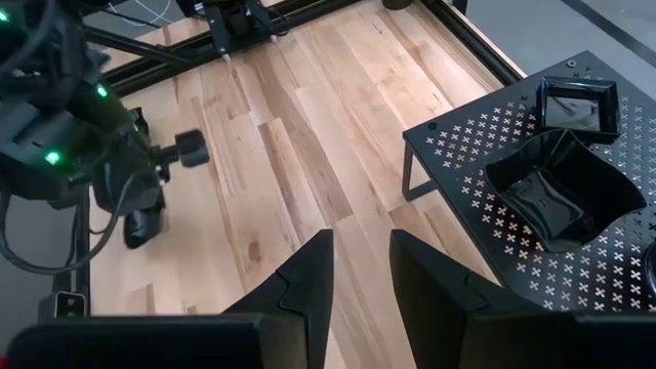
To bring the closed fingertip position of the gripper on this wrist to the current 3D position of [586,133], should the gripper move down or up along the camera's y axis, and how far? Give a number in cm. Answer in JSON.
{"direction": "up", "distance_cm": 6.3}

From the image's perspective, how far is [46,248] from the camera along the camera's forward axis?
20.67 inches

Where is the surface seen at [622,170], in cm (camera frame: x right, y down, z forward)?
(25.8, -1.2, 29.5)

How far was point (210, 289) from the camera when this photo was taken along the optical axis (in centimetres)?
46.0

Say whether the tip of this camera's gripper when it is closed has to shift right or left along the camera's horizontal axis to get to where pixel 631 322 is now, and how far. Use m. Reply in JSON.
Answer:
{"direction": "right", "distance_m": 0.021}

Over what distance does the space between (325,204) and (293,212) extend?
1.93 inches

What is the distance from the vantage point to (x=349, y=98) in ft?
1.933

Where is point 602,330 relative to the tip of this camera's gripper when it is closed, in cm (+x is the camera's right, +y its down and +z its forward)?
(1.8, -0.3, -7.4)

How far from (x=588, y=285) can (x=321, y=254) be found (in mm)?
272

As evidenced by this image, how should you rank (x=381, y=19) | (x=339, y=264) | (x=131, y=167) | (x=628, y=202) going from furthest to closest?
(x=381, y=19), (x=339, y=264), (x=131, y=167), (x=628, y=202)

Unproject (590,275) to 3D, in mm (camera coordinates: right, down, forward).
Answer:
(202, 72, 260)

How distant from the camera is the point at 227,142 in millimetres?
582

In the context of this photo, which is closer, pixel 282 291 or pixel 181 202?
pixel 282 291

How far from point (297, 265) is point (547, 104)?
33.8 centimetres

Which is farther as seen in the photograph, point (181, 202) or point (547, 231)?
point (181, 202)

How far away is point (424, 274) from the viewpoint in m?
0.075

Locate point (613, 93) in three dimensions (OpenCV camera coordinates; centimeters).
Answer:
(25.5, -8.3, 30.2)

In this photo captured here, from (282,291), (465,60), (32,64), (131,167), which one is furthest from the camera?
(465,60)

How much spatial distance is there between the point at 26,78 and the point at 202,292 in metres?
0.311

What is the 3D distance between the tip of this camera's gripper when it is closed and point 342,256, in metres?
0.354

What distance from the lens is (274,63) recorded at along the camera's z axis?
0.663 meters

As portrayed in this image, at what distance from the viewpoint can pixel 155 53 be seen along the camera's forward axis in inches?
25.32

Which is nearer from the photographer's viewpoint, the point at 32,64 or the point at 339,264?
the point at 32,64

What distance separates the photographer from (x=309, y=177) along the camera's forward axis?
52.3 cm

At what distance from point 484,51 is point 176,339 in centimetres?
66.2

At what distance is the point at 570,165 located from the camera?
0.283 metres

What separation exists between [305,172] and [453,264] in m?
0.458
